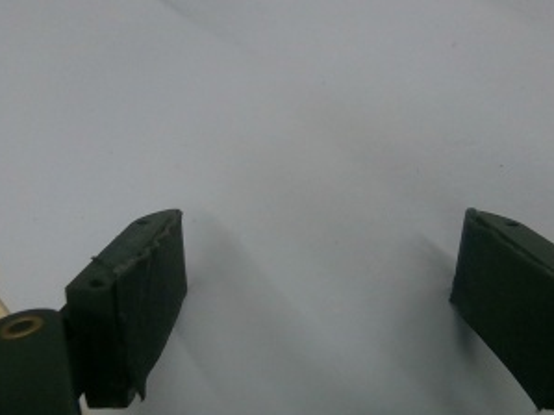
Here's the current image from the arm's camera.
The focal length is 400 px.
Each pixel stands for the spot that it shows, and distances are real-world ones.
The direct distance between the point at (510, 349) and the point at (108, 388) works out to 70 millimetres.
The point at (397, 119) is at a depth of 128 millimetres.
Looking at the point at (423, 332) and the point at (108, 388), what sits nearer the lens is the point at (108, 388).
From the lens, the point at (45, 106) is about 133 millimetres away.
